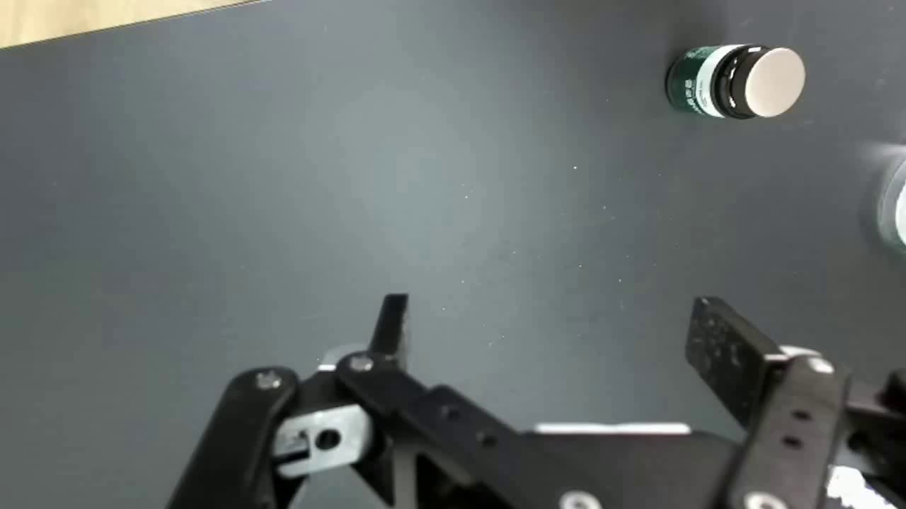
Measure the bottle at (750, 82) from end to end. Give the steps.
Real size ≈ 12.2 cm
Endpoints: (667, 82), (804, 82)
Apparent size = 804 − 667 = 137 px
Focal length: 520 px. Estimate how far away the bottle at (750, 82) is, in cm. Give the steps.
Distance from the camera = focal length × real size / apparent size = 520 × 12.2 / 137 = 46.3 cm
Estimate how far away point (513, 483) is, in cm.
7.3
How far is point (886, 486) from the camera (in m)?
0.111
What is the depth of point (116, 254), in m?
0.499
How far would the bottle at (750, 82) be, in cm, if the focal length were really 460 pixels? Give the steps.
Distance from the camera = focal length × real size / apparent size = 460 × 12.2 / 137 = 41.0 cm
